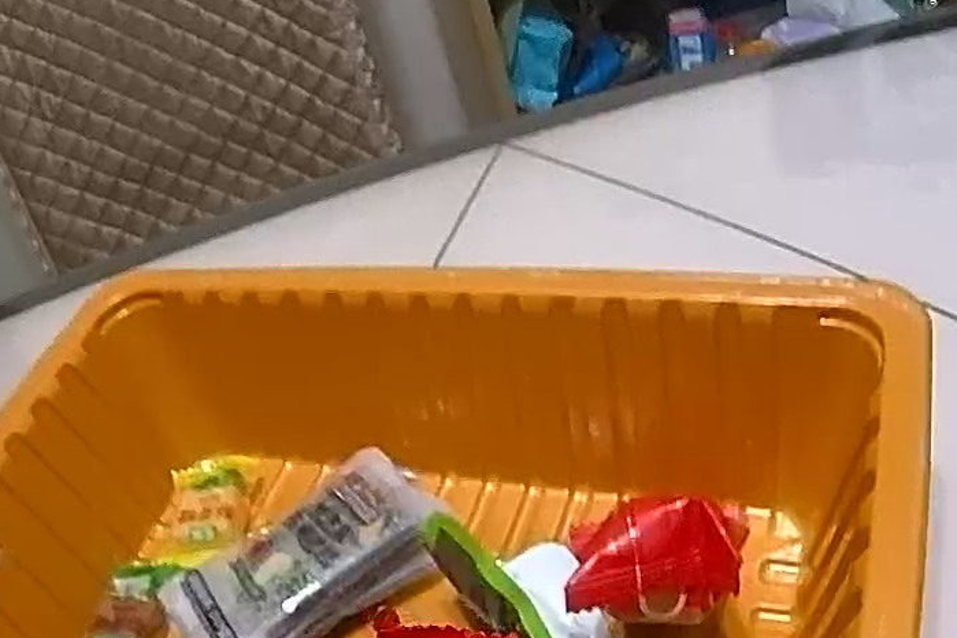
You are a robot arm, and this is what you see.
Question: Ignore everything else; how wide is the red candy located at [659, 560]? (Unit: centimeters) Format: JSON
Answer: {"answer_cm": 3.9}

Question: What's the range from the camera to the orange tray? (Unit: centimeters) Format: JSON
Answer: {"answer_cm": 30.4}

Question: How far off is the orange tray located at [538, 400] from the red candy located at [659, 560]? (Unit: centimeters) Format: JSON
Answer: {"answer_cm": 7.9}

